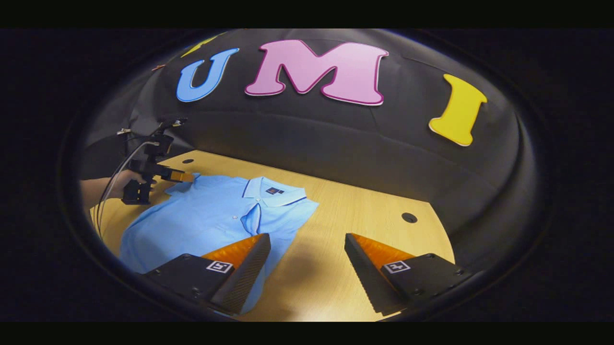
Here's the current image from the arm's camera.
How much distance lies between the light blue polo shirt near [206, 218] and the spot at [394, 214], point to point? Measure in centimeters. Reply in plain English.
About 52.3 centimetres, straight-line.
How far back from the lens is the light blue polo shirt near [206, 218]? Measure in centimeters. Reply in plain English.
27.4 centimetres from the camera.
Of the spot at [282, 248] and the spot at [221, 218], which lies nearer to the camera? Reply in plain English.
It's the spot at [282, 248].
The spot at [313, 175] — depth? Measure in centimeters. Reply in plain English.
52.3 centimetres from the camera.
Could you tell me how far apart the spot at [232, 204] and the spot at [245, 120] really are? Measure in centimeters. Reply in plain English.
The distance is about 32.1 centimetres.
